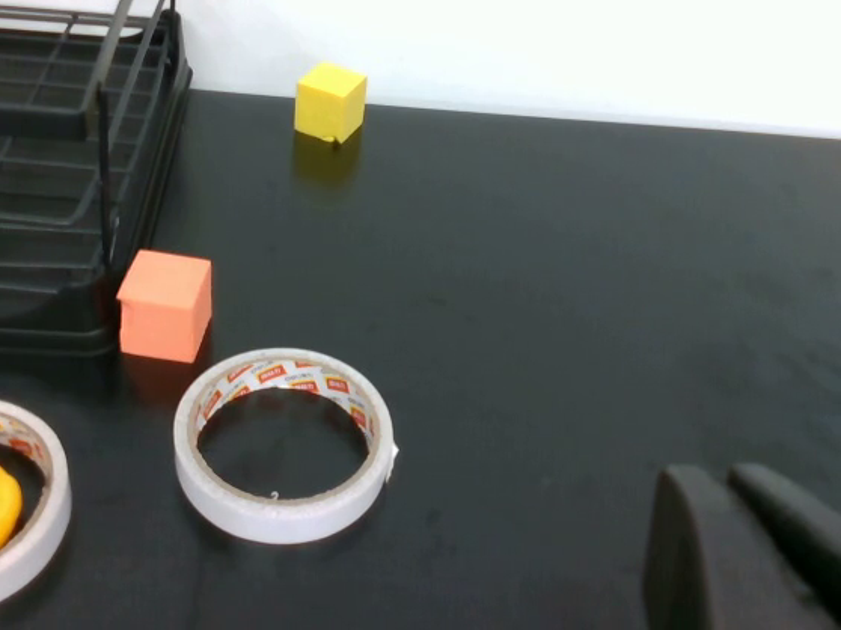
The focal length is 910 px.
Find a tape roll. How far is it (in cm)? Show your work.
Position in the image: (246, 516)
Opposite edges: (177, 458), (392, 434)
Size in pixels = sqrt((392 - 177)^2 + (458 - 434)^2) = 216 px
Physical size ≈ 8.9 cm
Depth = focal length * physical size / size in pixels = 910 * 8.9 / 216 = 37.5 cm
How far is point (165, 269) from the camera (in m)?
0.42
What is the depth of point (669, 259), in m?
0.54
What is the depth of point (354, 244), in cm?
51.6
